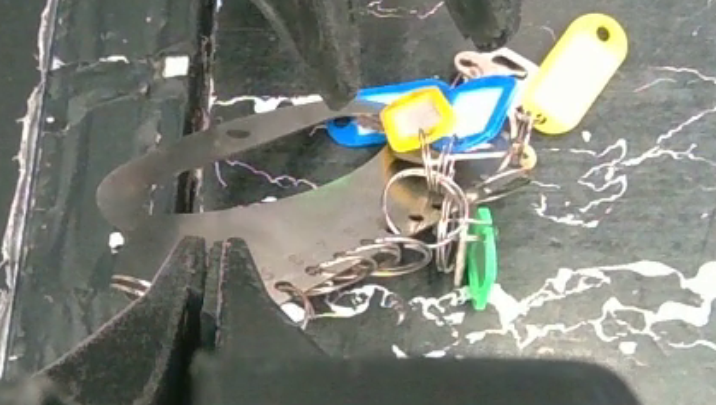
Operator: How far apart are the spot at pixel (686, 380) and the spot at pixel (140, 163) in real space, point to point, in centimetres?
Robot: 19.9
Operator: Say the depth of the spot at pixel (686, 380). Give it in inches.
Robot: 9.8
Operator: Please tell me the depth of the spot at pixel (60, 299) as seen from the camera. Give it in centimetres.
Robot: 27.1
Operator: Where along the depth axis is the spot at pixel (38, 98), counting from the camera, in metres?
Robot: 0.290
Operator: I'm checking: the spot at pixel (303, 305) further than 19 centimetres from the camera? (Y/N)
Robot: Y
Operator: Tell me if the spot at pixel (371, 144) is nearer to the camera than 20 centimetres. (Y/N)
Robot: N
